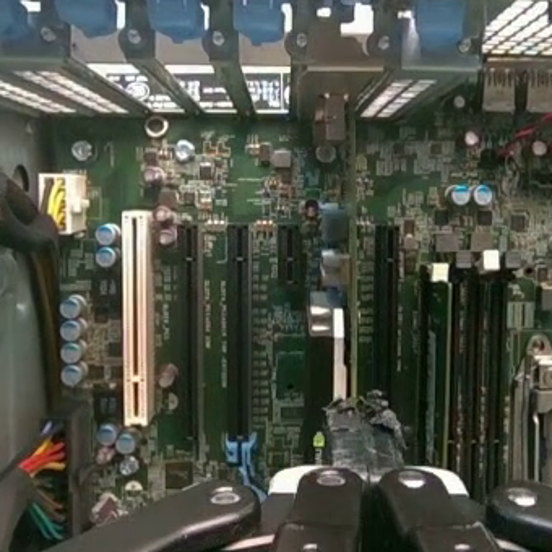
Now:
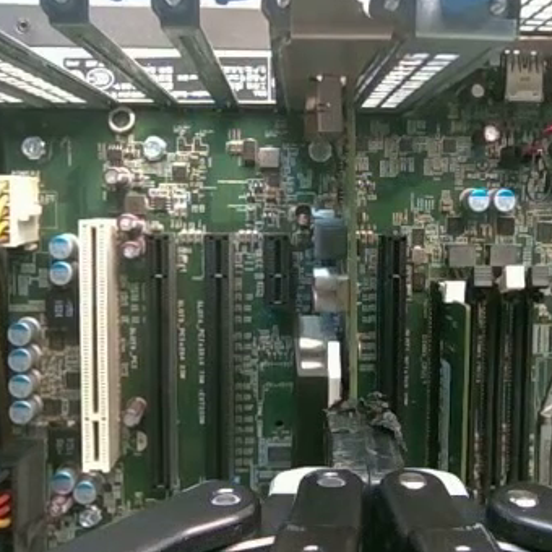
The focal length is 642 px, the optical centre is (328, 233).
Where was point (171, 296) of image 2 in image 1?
[199, 276]
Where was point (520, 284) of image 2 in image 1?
[495, 266]
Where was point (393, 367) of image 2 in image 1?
[388, 338]
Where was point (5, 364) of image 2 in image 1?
[57, 334]
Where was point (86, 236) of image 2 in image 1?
[128, 225]
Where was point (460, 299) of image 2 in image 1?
[444, 279]
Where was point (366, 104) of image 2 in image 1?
[364, 114]
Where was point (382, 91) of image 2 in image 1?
[377, 105]
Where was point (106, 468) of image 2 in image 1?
[144, 422]
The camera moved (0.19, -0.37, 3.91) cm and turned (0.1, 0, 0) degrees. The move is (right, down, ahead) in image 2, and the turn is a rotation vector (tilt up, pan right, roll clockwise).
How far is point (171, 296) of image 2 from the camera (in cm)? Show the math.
Same point in image 1: (199, 276)
Lens distortion: small
Without the rotation = (199, 276) rotated by (-0.1, 0, 0) degrees = (199, 277)
Shift in x = 199 - 171 = 28 px
Pixels from centre = 199 - 328 = -129 px
Depth = (focal length · move right - pixels from centre · move ahead) / shift = (642 · 0.19 - (-129) · 3.91) / 28 = (121.98 - (-504.39)) / 28 = 626.37 / 28 = 22.4 cm
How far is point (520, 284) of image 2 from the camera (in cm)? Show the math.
Same point in image 1: (495, 266)
Lens distortion: small
Without the rotation = (495, 266) rotated by (-0.1, 0, 0) degrees = (495, 267)
Shift in x = 495 - 520 = -25 px
Pixels from centre = 495 - 328 = 167 px
Depth = (focal length · move right - pixels from centre · move ahead) / shift = (642 · 0.19 - 167 · 3.91) / (-25) = (121.98 - 652.97) / (-25) = -530.99 / (-25) = 21.2 cm
